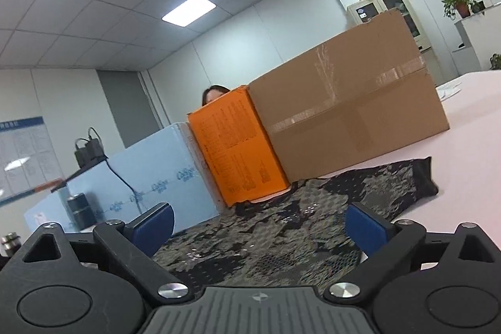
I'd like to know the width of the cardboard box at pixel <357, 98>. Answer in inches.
11.0 inches
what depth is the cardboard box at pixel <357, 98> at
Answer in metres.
0.611 metres
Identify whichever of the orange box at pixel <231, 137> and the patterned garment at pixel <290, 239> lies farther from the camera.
the orange box
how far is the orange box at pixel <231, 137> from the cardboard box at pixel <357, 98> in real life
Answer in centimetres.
33.7 centimetres
